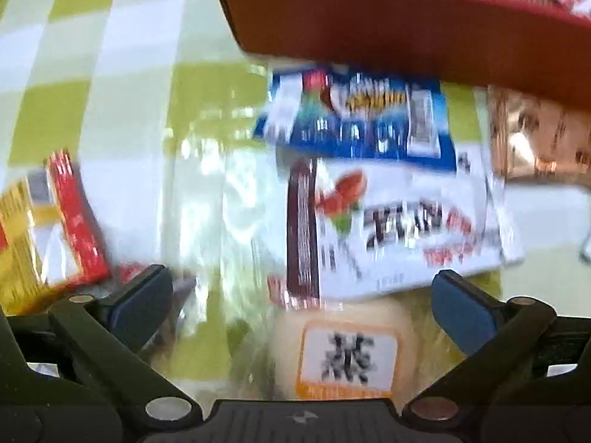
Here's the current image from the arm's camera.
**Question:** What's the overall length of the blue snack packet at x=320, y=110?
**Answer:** 3.5 inches

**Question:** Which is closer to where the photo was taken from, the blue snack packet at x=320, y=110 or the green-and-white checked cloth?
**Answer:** the blue snack packet

